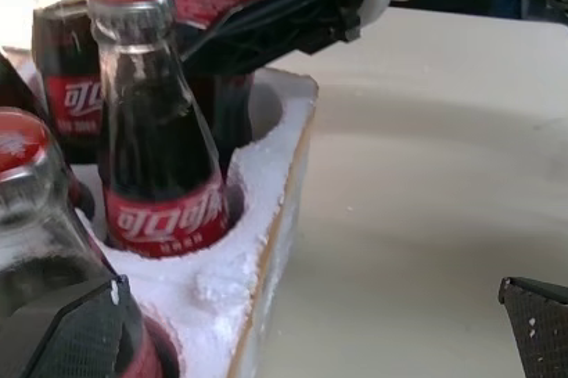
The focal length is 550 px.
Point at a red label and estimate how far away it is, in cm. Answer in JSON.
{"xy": [180, 226], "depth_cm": 21.0}
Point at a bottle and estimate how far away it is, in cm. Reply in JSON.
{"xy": [160, 171], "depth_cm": 19.6}
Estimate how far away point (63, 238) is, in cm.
13.2
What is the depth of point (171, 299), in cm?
18.9
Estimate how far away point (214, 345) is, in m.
0.17
